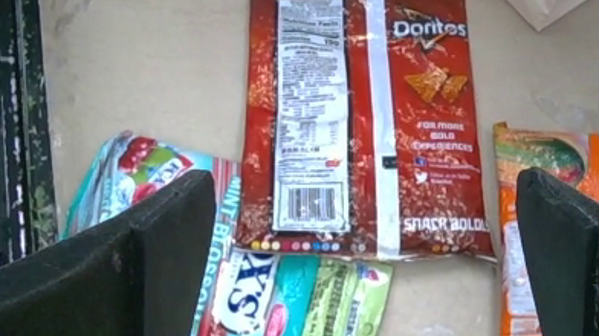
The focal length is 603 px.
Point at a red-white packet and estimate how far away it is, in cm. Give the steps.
Pixel: (367, 117)
Edge pixels: (246, 109), (475, 122)
Size in the image = sqrt((475 - 246)^2 + (122 - 109)^2) = 229 px
Physical size: about 17.0 cm
Distance = focal length * physical size / size in the image = 603 * 17.0 / 229 = 44.8 cm
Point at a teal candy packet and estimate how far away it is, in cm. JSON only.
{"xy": [229, 277], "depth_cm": 38.1}
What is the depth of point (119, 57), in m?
0.472
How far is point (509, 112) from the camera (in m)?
0.466
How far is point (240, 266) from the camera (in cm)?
38.3
